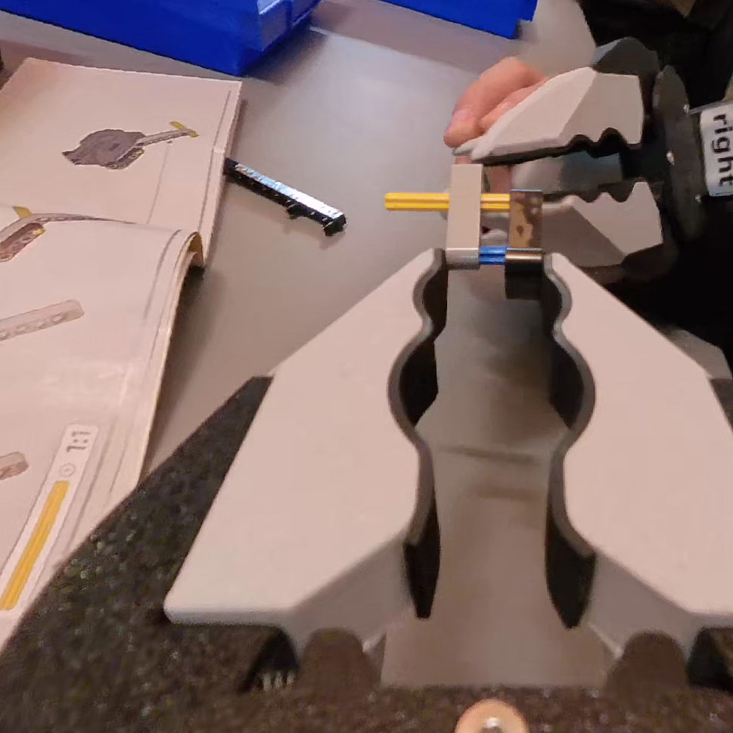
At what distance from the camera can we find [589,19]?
3.082 feet

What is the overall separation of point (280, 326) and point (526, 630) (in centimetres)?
16.7

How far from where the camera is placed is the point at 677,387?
0.086 meters

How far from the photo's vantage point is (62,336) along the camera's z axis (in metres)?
0.249

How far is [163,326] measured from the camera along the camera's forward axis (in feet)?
0.831

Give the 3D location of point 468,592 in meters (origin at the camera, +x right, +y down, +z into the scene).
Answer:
(0.037, 0.078, 0.215)

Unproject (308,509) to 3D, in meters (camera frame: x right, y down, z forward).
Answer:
(-0.006, 0.017, 0.079)

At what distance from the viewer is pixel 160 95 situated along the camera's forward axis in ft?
1.355

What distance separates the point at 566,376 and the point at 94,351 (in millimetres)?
197

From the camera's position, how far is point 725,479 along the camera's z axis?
0.072 meters

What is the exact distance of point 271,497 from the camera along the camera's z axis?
0.082 meters

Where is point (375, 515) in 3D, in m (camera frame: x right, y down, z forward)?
(0.002, 0.018, 0.077)

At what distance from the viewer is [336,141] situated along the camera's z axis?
0.427 meters

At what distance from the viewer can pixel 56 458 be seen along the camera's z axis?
0.233m
